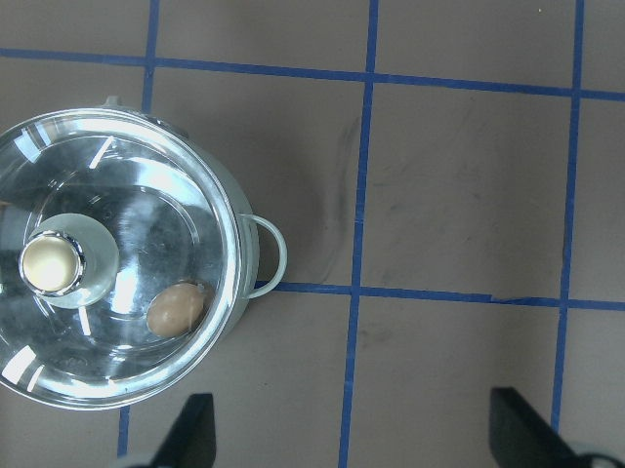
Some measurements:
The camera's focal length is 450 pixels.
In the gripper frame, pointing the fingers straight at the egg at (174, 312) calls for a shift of 13.8 centimetres left and 3.4 centimetres down.
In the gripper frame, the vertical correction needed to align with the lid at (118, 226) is 4.0 centimetres up.
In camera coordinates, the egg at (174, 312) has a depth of 40.1 centimetres.
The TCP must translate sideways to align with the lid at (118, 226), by 20.1 centimetres left.
